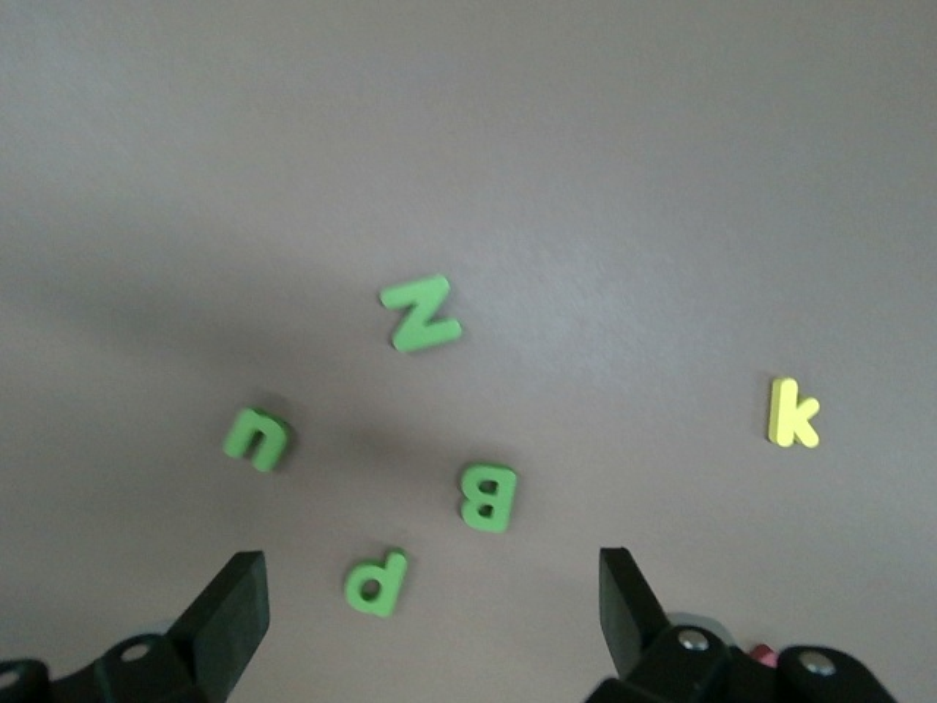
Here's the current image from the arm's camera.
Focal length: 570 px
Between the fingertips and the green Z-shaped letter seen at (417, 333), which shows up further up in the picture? the green Z-shaped letter seen at (417, 333)
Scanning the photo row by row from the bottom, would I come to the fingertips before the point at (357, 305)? yes
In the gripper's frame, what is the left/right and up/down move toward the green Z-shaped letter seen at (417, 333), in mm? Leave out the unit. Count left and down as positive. (13, -58)
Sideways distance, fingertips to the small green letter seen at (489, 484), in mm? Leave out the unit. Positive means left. -20
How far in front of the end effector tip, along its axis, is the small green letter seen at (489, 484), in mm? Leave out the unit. 107
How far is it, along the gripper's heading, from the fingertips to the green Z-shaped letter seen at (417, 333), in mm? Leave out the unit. 101
